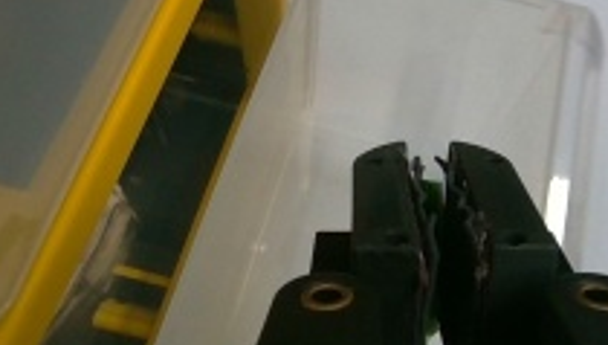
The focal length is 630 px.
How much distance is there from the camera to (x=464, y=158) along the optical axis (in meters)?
0.099

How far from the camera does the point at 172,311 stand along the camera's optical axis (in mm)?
125

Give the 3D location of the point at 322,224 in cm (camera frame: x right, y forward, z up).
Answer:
(0.8, 23.9, -2.0)

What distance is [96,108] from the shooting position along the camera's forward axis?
0.118m

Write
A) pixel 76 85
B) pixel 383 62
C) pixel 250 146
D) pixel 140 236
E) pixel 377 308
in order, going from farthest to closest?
pixel 140 236 → pixel 383 62 → pixel 250 146 → pixel 76 85 → pixel 377 308

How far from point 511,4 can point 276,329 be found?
127 mm

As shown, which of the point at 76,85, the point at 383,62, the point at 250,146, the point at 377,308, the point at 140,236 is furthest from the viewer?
the point at 140,236

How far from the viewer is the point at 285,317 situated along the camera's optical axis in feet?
0.227

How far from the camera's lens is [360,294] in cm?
7.2

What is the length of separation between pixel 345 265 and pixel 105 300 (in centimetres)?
15.0

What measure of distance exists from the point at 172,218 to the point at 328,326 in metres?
0.169

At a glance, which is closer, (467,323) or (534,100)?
(467,323)

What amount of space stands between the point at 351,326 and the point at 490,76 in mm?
145

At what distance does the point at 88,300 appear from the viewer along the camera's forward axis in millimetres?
215

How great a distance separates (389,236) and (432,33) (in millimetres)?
116

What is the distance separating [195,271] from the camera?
0.433 ft

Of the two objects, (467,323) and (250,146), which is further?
(250,146)

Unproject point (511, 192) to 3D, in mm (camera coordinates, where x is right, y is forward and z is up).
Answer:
(30, 88, -3)

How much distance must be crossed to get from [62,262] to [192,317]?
30 mm

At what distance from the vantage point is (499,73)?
7.43 inches

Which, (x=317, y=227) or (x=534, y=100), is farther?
(x=317, y=227)

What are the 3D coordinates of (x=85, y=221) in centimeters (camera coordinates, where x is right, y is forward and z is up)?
(-3.9, 11.9, -0.9)

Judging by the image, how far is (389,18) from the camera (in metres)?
0.183
